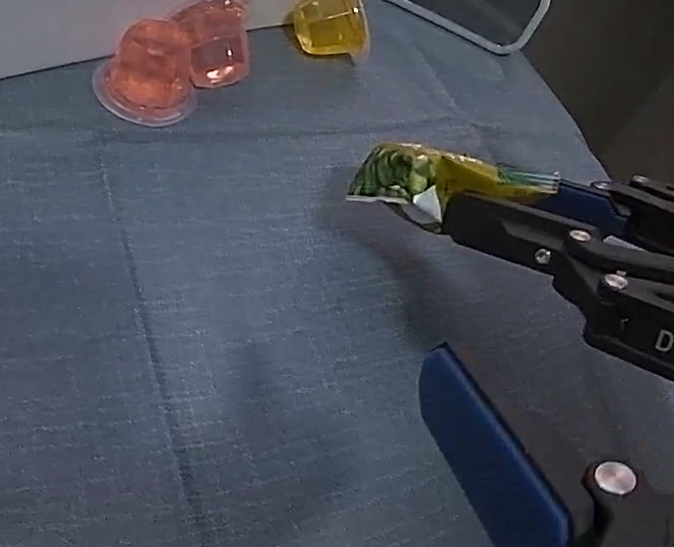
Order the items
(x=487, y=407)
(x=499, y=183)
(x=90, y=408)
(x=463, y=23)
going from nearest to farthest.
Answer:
(x=487, y=407)
(x=90, y=408)
(x=499, y=183)
(x=463, y=23)

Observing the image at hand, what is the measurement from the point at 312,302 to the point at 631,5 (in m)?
1.005

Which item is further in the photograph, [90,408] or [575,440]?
[575,440]

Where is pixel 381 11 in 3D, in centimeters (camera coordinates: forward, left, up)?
(38.6, -3.6, 17.0)

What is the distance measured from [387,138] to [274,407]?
16.1cm

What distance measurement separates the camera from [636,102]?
1.254m

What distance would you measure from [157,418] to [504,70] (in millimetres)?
342

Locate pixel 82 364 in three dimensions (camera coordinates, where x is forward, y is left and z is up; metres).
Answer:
(0.183, 0.078, -0.031)

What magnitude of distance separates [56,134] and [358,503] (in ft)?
0.591

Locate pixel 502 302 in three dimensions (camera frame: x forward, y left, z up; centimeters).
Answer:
(28.5, -7.8, -1.5)

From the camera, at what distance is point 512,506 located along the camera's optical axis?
89 millimetres

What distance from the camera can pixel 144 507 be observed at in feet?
0.558

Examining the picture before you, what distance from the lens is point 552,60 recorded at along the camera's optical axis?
99.2cm

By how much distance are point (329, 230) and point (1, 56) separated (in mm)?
155

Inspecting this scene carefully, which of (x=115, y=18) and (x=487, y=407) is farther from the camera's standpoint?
(x=115, y=18)

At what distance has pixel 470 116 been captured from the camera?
35.8cm

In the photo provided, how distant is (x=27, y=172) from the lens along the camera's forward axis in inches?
8.18

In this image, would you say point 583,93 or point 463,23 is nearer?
point 463,23

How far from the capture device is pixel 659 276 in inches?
6.47

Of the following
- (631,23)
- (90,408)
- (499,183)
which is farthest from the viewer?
(631,23)

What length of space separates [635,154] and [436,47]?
112.4cm

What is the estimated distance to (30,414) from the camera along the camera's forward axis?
6.56 inches

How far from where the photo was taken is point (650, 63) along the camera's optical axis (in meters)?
1.136
